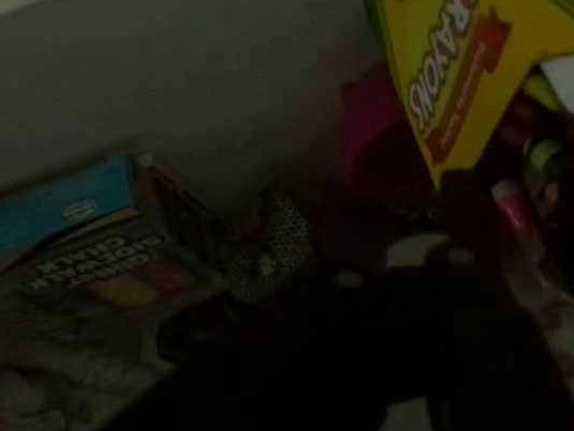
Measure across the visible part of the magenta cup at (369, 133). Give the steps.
Actual size ~ 5.1 cm
Edges: (350, 82), (395, 203)
Apparent size = sqrt((395 - 350)**2 + (203 - 82)**2) = 129 px
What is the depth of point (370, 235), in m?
0.340
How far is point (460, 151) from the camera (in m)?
0.204
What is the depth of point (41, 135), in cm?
26.3
